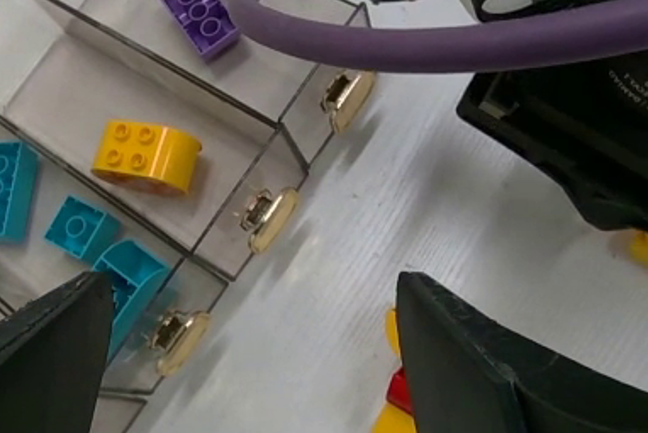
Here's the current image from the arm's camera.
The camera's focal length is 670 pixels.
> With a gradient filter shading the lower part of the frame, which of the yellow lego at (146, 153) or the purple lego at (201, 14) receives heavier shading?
the yellow lego
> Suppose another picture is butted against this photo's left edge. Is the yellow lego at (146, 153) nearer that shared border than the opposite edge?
yes
